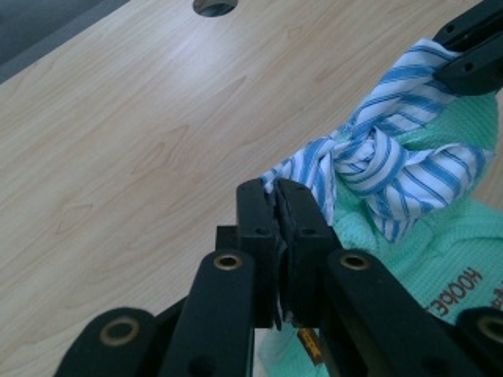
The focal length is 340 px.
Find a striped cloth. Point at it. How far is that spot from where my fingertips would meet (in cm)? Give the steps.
Where the fingertips would meet: pixel (263, 211), depth ≈ 11.4 cm
Striped cloth: pixel (409, 183), depth ≈ 13.6 cm
Ahead = object depth − fingertip depth = 13.6 − 11.4 = 2.2 cm
Right of the fingertips ≈ 6.0 cm
Down from the fingertips ≈ -1.0 cm
Total distance = √(ahead² + right² + down²) = √(2.2² + 6.0² + (-1.0)²) = 6.5 cm
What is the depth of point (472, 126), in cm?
14.3
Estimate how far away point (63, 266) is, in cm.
23.5
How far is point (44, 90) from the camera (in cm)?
32.3
